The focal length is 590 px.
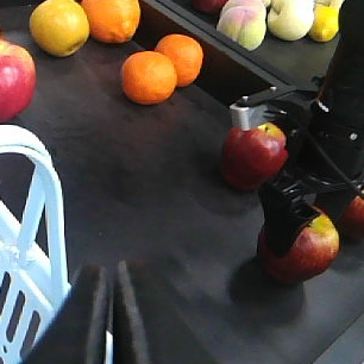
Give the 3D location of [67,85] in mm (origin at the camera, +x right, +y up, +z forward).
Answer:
(-155, 131, 781)

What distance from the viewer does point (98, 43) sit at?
2.959 feet

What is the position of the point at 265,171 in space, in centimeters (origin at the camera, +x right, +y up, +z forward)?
(9.4, 1.2, 68.5)

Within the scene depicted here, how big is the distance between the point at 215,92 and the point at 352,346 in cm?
47.1

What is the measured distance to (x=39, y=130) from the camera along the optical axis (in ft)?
2.23

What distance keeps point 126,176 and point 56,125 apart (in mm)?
114

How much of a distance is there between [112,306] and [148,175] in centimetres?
58.5

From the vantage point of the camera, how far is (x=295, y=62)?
3.506ft

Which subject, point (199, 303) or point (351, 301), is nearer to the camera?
point (199, 303)

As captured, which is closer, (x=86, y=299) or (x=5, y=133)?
(x=86, y=299)

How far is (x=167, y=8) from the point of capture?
907 millimetres

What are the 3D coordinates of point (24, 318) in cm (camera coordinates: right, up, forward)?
(-9.4, -8.2, 34.7)

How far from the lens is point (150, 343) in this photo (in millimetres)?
86

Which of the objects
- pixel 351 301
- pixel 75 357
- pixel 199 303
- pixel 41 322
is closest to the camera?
pixel 75 357

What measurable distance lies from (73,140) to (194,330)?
27.3cm

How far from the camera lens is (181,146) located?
751 mm

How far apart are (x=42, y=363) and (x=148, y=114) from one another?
2.347 ft

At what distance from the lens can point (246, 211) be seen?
69.2cm

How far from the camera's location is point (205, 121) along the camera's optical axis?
0.82 m

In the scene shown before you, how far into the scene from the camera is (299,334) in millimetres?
576

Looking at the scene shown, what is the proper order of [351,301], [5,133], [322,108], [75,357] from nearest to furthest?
[75,357]
[5,133]
[322,108]
[351,301]

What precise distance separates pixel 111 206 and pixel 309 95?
0.755ft

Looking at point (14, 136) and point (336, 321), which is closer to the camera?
point (14, 136)
